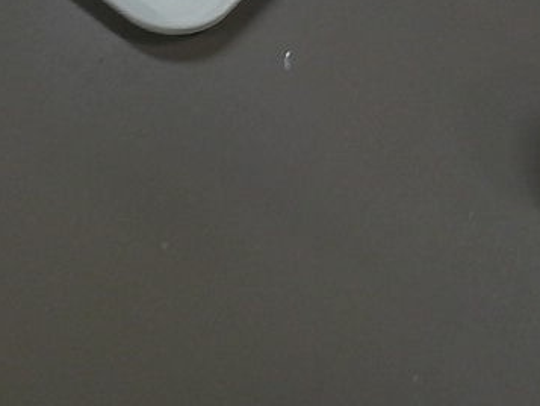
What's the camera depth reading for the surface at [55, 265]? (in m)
0.30
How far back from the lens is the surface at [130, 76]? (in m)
0.33
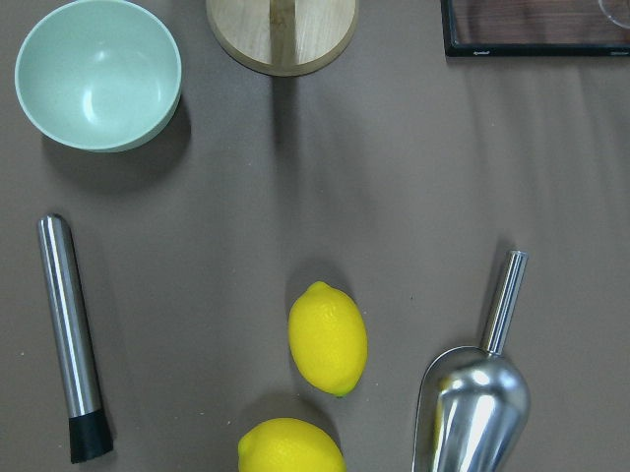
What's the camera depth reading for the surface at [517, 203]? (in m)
0.44
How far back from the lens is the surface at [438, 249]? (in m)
0.43
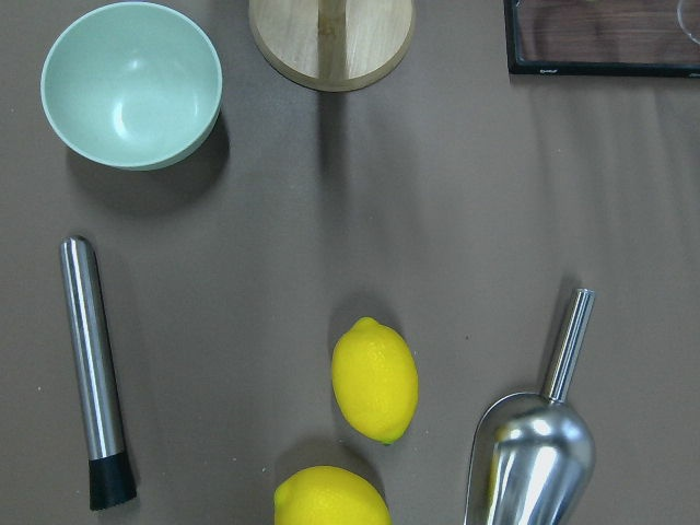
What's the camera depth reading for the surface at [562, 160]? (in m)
0.46
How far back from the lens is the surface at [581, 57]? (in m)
0.46
